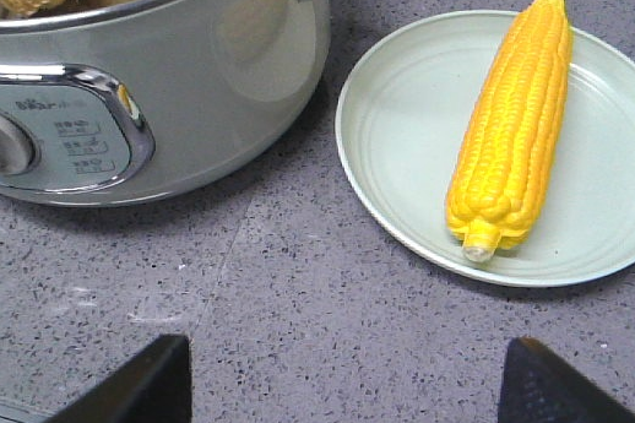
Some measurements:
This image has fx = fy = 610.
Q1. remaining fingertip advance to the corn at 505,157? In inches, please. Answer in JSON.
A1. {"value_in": 7.7}

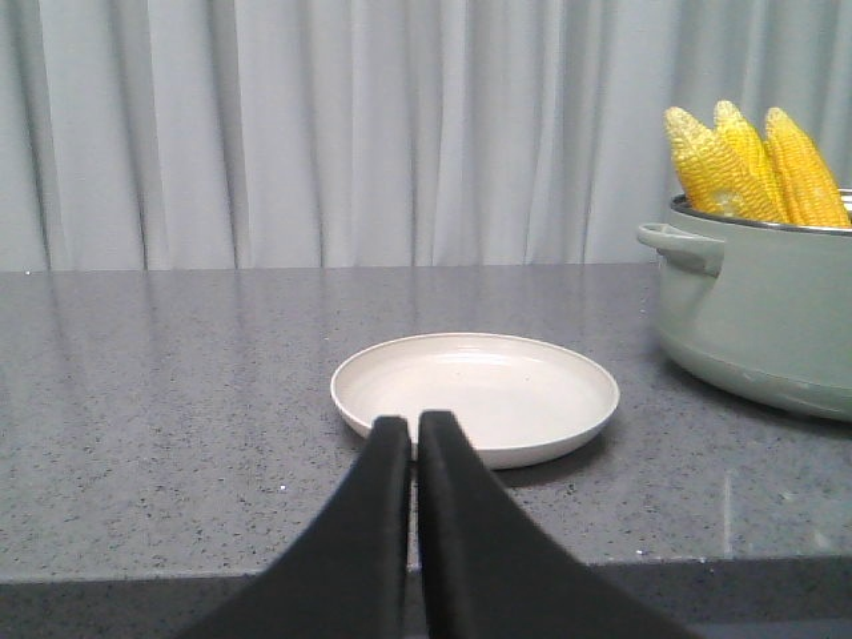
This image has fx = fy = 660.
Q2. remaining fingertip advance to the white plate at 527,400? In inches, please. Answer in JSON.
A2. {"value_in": 12.2}

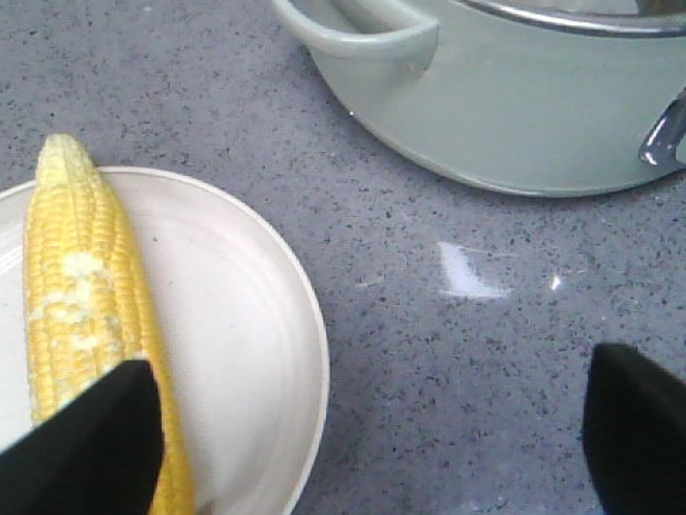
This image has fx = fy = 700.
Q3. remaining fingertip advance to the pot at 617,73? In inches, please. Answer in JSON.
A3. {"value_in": 5.9}

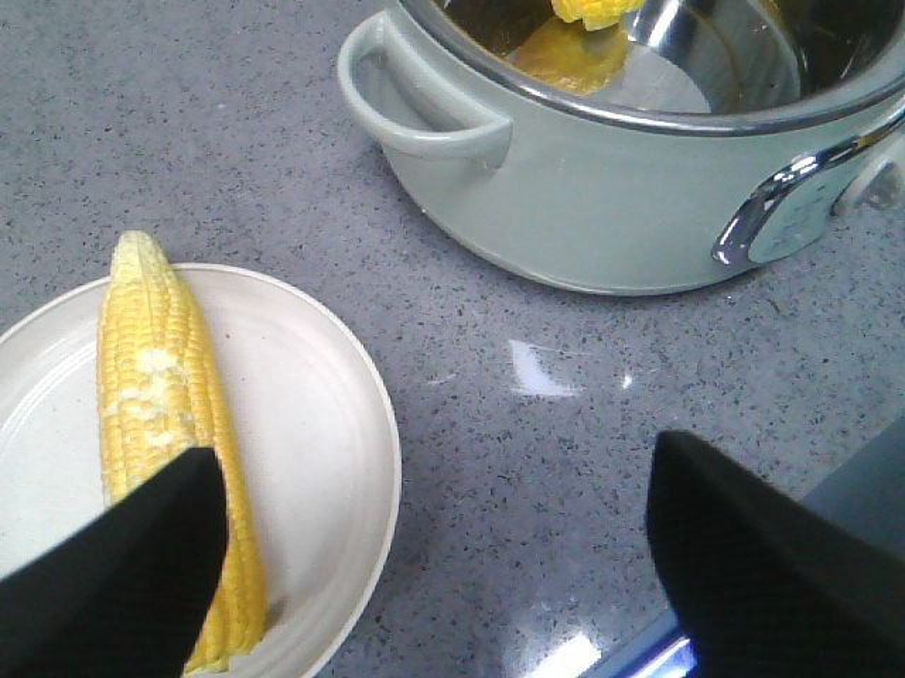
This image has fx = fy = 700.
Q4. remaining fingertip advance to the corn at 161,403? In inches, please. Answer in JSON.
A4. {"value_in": 5.6}

